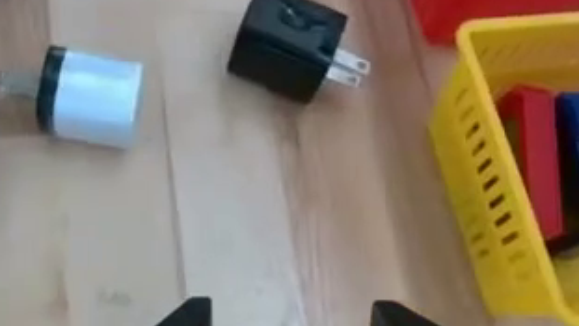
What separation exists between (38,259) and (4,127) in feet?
0.178

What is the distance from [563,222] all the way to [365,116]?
0.299ft

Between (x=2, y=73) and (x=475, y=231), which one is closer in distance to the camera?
(x=2, y=73)

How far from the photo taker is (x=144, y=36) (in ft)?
0.843

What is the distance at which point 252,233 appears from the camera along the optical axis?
0.769 ft

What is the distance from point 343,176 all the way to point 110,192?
0.312 ft

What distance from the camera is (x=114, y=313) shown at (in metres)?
0.208

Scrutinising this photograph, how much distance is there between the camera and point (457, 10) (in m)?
0.261

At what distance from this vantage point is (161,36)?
25.9cm

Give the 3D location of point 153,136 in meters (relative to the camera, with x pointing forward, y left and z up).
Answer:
(0.240, 0.055, 0.010)

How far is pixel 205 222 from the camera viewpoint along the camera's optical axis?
23.1 cm

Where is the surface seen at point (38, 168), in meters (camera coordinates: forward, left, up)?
(0.221, 0.095, -0.002)

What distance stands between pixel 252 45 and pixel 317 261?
3.43 inches

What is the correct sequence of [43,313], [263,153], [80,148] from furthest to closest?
[263,153] → [80,148] → [43,313]

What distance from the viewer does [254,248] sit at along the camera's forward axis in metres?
0.232

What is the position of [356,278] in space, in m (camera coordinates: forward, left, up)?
(0.239, -0.026, -0.046)

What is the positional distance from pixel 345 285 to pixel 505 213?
64 millimetres

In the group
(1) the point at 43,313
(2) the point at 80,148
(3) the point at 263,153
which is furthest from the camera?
(3) the point at 263,153

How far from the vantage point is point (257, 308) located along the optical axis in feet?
0.731

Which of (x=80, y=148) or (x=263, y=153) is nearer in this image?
(x=80, y=148)

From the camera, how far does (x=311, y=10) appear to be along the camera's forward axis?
0.244 metres

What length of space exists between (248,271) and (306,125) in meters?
0.069

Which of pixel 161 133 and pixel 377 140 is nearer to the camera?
pixel 161 133
